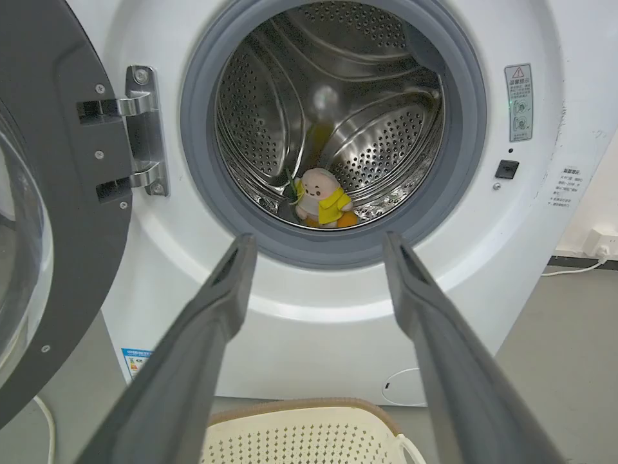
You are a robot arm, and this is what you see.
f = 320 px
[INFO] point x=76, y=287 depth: 12.4in
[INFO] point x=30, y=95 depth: 9.2in
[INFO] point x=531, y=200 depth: 14.0in
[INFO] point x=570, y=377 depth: 26.5in
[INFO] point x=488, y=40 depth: 11.4in
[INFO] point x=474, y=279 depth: 16.3in
